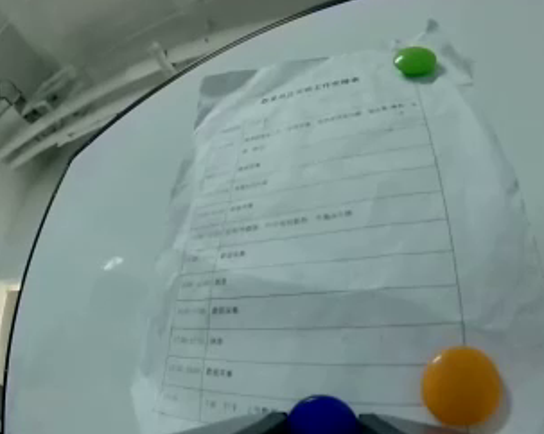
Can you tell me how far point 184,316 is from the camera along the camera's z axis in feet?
0.489

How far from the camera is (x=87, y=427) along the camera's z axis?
0.532 feet

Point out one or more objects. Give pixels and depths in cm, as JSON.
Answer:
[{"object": "orange magnet", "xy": [464, 386], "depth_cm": 6.6}, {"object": "blue magnet", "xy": [322, 427], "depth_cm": 8.7}]

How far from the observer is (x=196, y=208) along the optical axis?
0.190 meters

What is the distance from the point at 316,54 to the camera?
0.778ft

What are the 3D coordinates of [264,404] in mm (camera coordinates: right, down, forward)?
(-6, 83, 103)

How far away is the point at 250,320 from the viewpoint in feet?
0.422

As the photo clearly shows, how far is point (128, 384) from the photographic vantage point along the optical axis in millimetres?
157

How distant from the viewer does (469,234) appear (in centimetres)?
10.0

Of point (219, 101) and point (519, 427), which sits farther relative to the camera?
point (219, 101)

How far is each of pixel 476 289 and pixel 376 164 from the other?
8.3 cm

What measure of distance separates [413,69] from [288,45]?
156 millimetres

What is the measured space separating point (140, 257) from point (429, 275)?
0.673ft

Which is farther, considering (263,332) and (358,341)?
(263,332)

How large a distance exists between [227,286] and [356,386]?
0.086m

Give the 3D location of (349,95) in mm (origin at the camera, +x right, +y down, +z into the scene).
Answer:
(50, -85, 183)

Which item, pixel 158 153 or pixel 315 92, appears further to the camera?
pixel 158 153

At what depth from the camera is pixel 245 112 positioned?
0.223 meters
